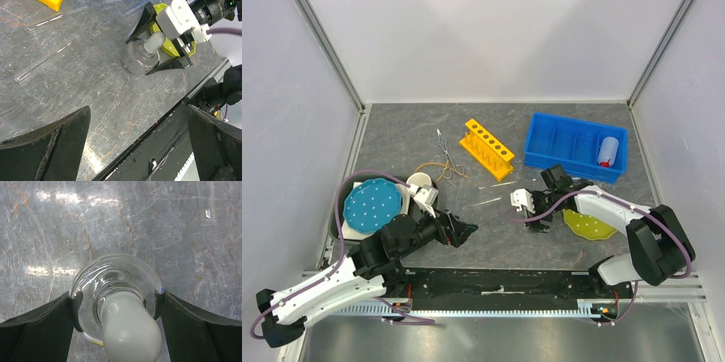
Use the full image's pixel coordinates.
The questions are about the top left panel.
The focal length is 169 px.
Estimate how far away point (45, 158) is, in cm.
7.8
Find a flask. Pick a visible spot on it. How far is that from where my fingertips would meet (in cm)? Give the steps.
Where the fingertips would meet: pixel (138, 109), depth ≈ 14.9 cm
Flask: pixel (137, 60), depth ≈ 35.2 cm
Forward = object depth − fingertip depth = 35.2 − 14.9 = 20.3 cm
Right of the fingertips ≈ -0.3 cm
Down from the fingertips ≈ -7.8 cm
Total distance = √(forward² + right² + down²) = √(20.3² + (-0.3)² + (-7.8)²) = 21.7 cm
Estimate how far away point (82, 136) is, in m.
0.128
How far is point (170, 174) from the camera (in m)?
0.369
